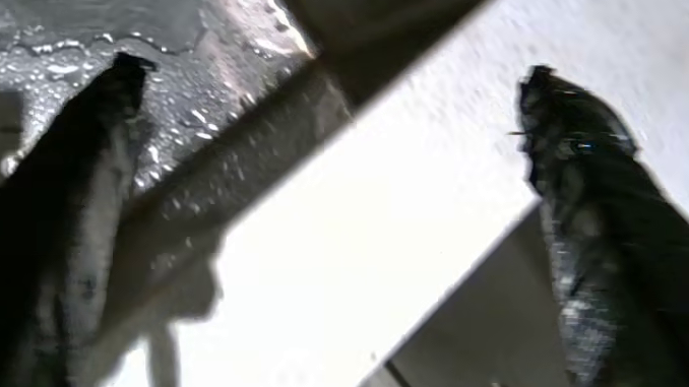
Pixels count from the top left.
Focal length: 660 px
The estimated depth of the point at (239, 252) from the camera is 30.3 cm.
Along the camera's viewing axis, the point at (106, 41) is 47.3 cm out.
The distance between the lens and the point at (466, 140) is 36.4 cm.
